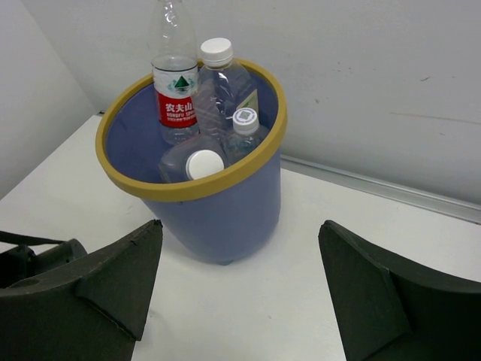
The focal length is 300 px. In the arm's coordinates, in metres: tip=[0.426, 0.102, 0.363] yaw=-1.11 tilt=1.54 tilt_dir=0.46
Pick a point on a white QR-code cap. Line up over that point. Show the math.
White QR-code cap: at (244, 118)
Going straight down, the gripper lands at: (283, 357)
Offset right in the picture ≈ -0.010 m
Offset up in the picture ≈ 0.202 m
Picture right, in the arm's axes = (cos(yaw), sin(yaw)) = (cos(-1.11), sin(-1.11)) = (0.445, -0.896)
Picture up, in the arm's axes = (-sin(yaw), cos(yaw)) = (0.896, 0.445)
Move = offset right × picture right + offset up × picture up = -0.010 × (0.445, -0.896) + 0.202 × (0.896, 0.445) = (0.177, 0.099) m
New position = tip + move = (0.426, 0.102) + (0.177, 0.099) = (0.603, 0.201) m
Length of the move = √(0.177² + 0.099²) = 0.203 m
Lined up already (within 0.02 m)? 0.203 ≥ 0.02, so no
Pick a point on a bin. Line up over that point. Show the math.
Bin: at (222, 214)
Going straight down, the gripper lands at: (283, 357)
Offset right in the picture ≈ -0.054 m
Offset up in the picture ≈ 0.130 m
Picture right, in the arm's axes = (cos(yaw), sin(yaw)) = (cos(-1.11), sin(-1.11)) = (0.445, -0.896)
Picture up, in the arm's axes = (-sin(yaw), cos(yaw)) = (0.896, 0.445)
Move = offset right × picture right + offset up × picture up = -0.054 × (0.445, -0.896) + 0.130 × (0.896, 0.445) = (0.092, 0.106) m
New position = tip + move = (0.426, 0.102) + (0.092, 0.106) = (0.518, 0.208) m
Length of the move = √(0.092² + 0.106²) = 0.140 m
Lined up already (within 0.02 m)? 0.140 ≥ 0.02, so no
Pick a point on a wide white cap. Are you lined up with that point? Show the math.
Wide white cap: at (204, 163)
Going straight down, the gripper lands at: (283, 357)
Offset right in the picture ≈ -0.055 m
Offset up in the picture ≈ 0.141 m
Picture right, in the arm's axes = (cos(yaw), sin(yaw)) = (cos(-1.11), sin(-1.11)) = (0.445, -0.896)
Picture up, in the arm's axes = (-sin(yaw), cos(yaw)) = (0.896, 0.445)
Move = offset right × picture right + offset up × picture up = -0.055 × (0.445, -0.896) + 0.141 × (0.896, 0.445) = (0.102, 0.112) m
New position = tip + move = (0.426, 0.102) + (0.102, 0.112) = (0.528, 0.214) m
Length of the move = √(0.102² + 0.112²) = 0.151 m
Lined up (within 0.02 m)? 0.151 ≥ 0.02, so no
